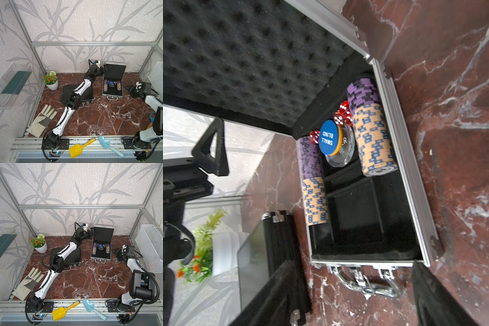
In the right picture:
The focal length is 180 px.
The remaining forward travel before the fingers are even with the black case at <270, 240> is 20.2 centimeters.
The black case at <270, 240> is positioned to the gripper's left.
